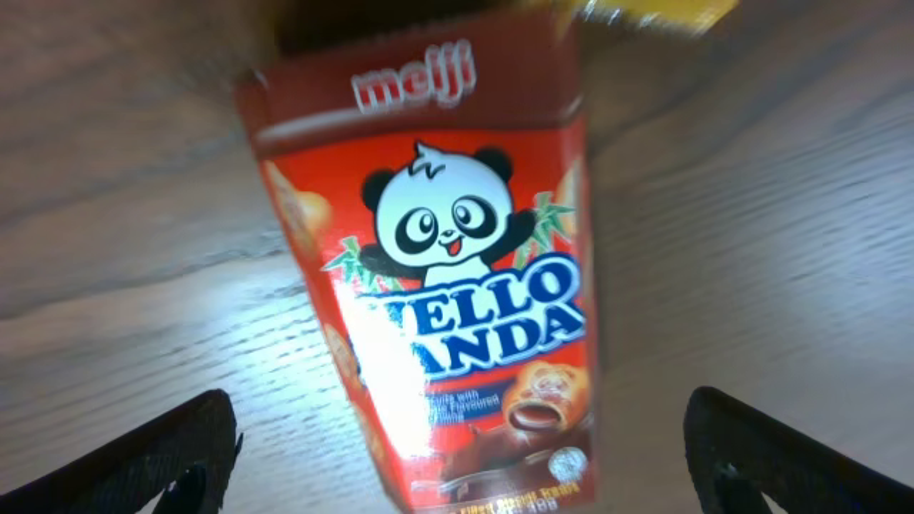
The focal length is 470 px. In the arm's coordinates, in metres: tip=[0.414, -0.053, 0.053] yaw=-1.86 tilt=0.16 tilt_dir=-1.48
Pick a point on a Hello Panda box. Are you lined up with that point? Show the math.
Hello Panda box: at (457, 287)
Spot straight below the gripper: (438, 360)
Error right in the image ≈ 0.004 m
Error up in the image ≈ 0.020 m
Image right, in the arm's axes = (cos(yaw), sin(yaw)) = (cos(-1.86), sin(-1.86)) = (-0.285, -0.958)
Image up, in the arm's axes = (-sin(yaw), cos(yaw)) = (0.958, -0.285)
Move = error right × image right + error up × image up = 0.004 × (-0.285, -0.958) + 0.020 × (0.958, -0.285) = (0.018, -0.010) m
Goal = tip + move = (0.414, -0.053) + (0.018, -0.010) = (0.432, -0.063) m
Distance to move = √(0.018² + (-0.010)²) = 0.021 m
Lined up (within 0.02 m)? 0.021 ≥ 0.02, so no
